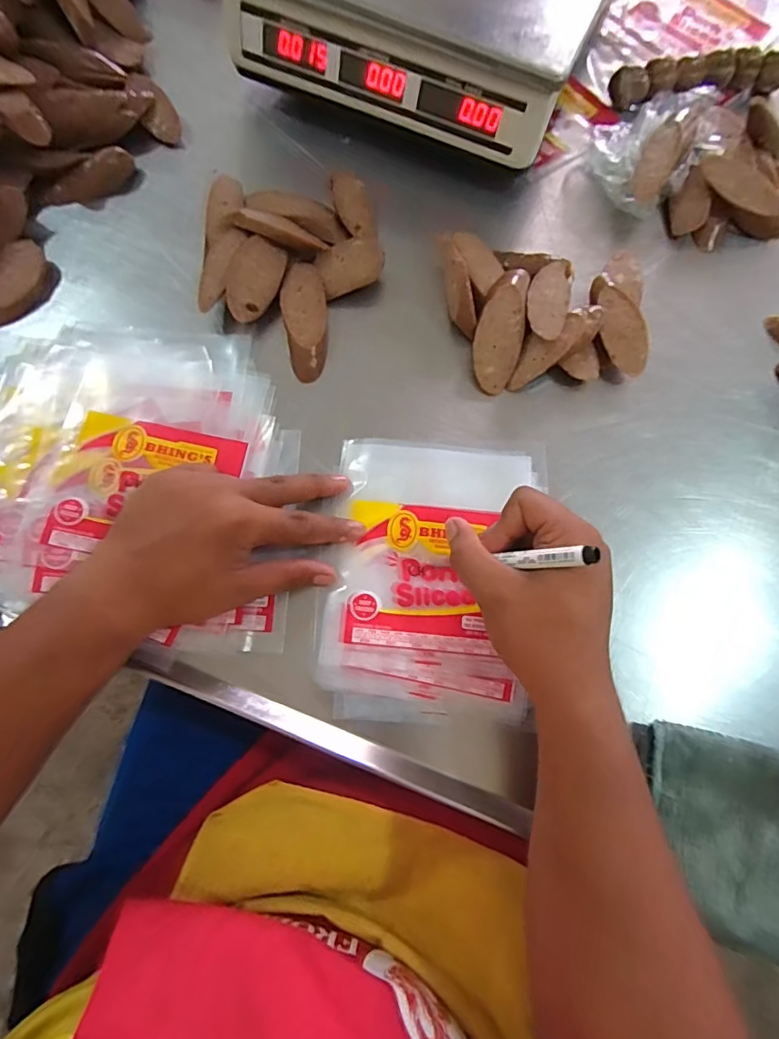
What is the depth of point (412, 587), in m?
0.387
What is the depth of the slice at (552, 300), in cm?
43.8
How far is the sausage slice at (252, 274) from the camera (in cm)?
43.5
